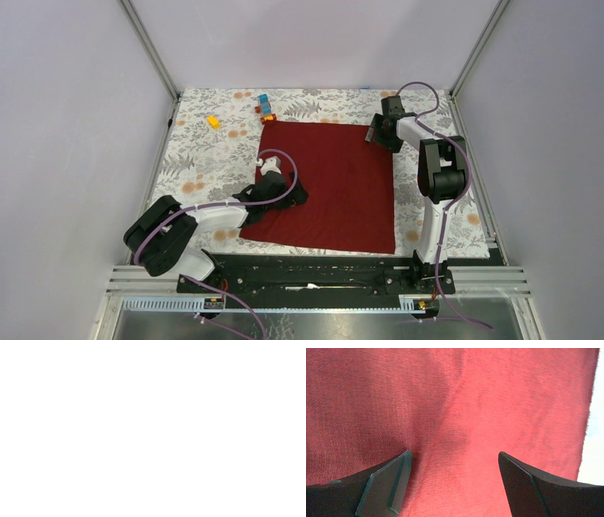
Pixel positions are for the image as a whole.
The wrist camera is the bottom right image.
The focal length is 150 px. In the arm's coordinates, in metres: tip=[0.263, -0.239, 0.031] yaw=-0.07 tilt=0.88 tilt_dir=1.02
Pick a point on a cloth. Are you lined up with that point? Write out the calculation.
Cloth: at (475, 400)
Where the gripper would land, going straight down: (443, 448)
Error right in the picture ≈ 0.042 m
Error up in the picture ≈ 0.054 m
Picture right, in the arm's axes = (cos(yaw), sin(yaw)) = (cos(-0.07), sin(-0.07)) = (0.998, -0.070)
Picture up, in the arm's axes = (-sin(yaw), cos(yaw)) = (0.070, 0.998)
Move = error right * picture right + error up * picture up = 0.042 * (0.998, -0.070) + 0.054 * (0.070, 0.998) = (0.046, 0.051) m
Goal = tip + move = (0.263, -0.239) + (0.046, 0.051) = (0.309, -0.188) m
Distance to move = sqrt(0.046^2 + 0.051^2) = 0.069 m
Lined up (within 0.02 m)? 0.069 >= 0.02, so no
